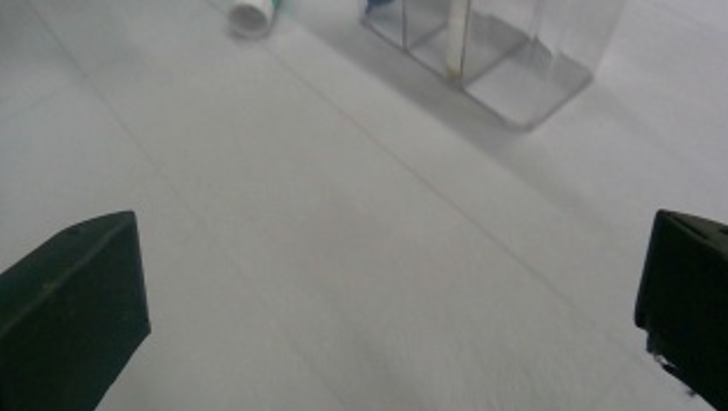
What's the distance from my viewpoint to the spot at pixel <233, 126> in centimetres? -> roughly 26 cm
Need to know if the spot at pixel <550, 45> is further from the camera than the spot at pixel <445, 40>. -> no
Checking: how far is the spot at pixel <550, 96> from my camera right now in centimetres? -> roughly 25 cm
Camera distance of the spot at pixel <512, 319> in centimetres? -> roughly 20 cm
